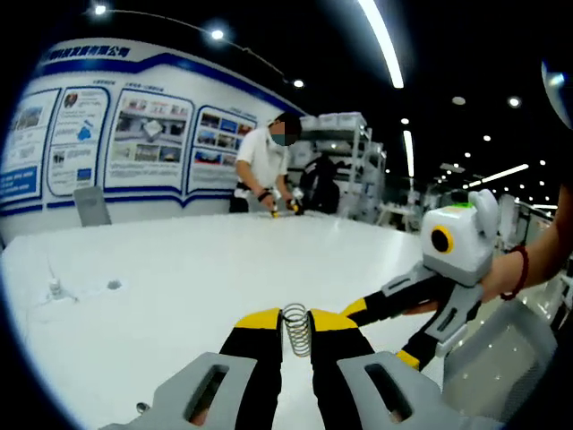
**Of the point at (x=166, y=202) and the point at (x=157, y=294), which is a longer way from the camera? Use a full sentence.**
Ranking the point at (x=166, y=202) and the point at (x=157, y=294) by depth, the farther comes out as the point at (x=166, y=202).

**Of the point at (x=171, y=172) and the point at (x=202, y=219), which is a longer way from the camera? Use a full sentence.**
Ranking the point at (x=171, y=172) and the point at (x=202, y=219) by depth, the farther comes out as the point at (x=171, y=172).

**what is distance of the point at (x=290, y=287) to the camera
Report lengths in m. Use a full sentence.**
Seen from the camera, the point at (x=290, y=287) lies at a depth of 0.439 metres.

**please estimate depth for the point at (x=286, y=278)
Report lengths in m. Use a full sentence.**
Seen from the camera, the point at (x=286, y=278) lies at a depth of 0.484 metres.

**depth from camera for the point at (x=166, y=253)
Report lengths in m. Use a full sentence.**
From the lens, the point at (x=166, y=253) is about 0.498 metres away.

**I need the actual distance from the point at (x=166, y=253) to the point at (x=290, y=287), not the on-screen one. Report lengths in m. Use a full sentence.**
Between the point at (x=166, y=253) and the point at (x=290, y=287), the distance is 0.398 metres.

